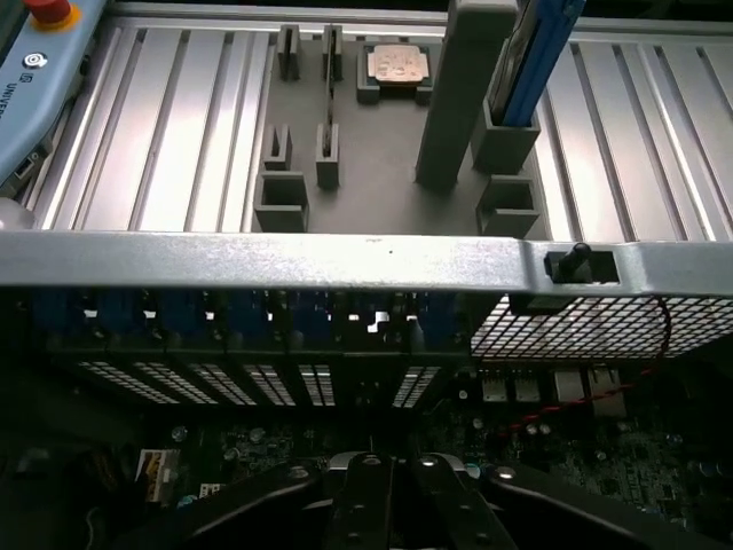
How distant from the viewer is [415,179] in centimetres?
33.7

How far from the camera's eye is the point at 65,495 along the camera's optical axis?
0.172 m

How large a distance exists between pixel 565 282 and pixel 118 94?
0.392 meters

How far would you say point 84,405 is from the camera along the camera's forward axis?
7.17 inches

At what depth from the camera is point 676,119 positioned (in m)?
0.377

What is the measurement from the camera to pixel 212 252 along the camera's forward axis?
0.391 feet

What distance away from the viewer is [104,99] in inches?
14.32

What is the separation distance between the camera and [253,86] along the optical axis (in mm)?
381

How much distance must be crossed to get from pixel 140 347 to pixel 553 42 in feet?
0.859

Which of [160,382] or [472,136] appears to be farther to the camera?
[472,136]

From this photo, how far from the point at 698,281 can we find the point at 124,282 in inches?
5.95

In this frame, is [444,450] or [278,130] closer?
[444,450]

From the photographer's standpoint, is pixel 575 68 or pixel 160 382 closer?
pixel 160 382

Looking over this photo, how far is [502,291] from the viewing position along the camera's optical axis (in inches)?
4.63

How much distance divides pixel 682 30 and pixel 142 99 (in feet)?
1.640

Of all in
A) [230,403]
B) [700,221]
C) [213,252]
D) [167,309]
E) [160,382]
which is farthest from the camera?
[700,221]

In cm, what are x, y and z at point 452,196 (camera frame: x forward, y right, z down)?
(33.1, 6.4, -6.2)

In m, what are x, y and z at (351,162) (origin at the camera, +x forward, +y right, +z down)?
(0.342, -0.011, -0.090)

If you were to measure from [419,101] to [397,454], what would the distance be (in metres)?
0.272

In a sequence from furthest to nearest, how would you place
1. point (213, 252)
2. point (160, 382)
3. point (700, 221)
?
point (700, 221)
point (160, 382)
point (213, 252)

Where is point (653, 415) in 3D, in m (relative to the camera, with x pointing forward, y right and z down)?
(0.250, 0.161, 0.075)

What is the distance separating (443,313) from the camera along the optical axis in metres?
0.144

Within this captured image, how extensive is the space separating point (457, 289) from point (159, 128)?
327 mm
